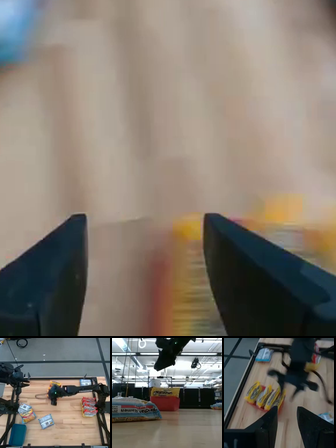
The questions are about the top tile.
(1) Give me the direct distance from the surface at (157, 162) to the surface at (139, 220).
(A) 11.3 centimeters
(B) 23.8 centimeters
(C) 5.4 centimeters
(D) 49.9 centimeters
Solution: (C) 5.4 centimeters
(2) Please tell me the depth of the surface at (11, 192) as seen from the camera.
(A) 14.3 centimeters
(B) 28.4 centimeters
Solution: (B) 28.4 centimeters
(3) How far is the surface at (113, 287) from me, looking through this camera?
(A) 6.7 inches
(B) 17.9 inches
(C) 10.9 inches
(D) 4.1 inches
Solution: (C) 10.9 inches
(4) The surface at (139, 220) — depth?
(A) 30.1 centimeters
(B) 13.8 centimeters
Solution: (A) 30.1 centimeters
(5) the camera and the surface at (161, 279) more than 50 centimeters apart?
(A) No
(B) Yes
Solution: (A) No
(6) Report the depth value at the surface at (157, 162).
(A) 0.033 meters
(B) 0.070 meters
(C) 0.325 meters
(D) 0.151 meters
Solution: (C) 0.325 meters
